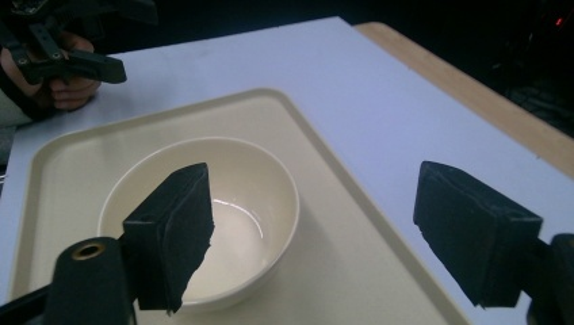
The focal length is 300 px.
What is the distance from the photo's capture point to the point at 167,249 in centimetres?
6.4

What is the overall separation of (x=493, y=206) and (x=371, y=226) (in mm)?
189

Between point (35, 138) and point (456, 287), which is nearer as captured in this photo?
point (456, 287)

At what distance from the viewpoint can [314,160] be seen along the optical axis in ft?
0.981

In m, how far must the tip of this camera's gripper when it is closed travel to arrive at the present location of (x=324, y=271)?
0.134

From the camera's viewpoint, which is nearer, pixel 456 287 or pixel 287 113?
pixel 456 287

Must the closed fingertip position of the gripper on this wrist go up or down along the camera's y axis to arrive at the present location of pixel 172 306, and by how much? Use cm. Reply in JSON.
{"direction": "down", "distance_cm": 2.6}

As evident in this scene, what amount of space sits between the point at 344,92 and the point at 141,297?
0.362 m

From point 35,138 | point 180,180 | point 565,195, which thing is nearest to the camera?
point 180,180

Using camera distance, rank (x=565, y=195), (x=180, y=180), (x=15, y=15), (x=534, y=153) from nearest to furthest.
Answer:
(x=180, y=180) → (x=15, y=15) → (x=565, y=195) → (x=534, y=153)

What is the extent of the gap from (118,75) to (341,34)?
0.381 meters

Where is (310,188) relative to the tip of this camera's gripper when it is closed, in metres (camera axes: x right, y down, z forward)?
(0.014, 0.018, 0.163)

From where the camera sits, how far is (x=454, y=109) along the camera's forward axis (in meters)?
0.368

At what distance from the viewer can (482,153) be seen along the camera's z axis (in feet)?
1.030

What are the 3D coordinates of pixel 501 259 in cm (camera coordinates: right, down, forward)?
(4.7, 2.1, 6.4)

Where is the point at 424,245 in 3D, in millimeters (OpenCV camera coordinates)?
(113, 69, 241)

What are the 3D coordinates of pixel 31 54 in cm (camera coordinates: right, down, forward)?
(-21.6, -9.1, 24.8)

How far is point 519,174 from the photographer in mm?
295

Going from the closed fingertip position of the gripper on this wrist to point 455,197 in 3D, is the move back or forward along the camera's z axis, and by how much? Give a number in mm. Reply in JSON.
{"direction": "back", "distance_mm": 35}

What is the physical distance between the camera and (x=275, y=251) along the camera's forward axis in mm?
227

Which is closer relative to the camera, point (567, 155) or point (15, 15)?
point (15, 15)

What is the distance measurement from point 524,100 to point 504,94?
11.0 cm

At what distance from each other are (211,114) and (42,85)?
0.591ft

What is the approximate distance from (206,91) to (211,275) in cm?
24.8

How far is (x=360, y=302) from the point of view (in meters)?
0.207

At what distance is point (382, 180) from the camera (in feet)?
0.942

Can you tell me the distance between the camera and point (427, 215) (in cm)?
8.9
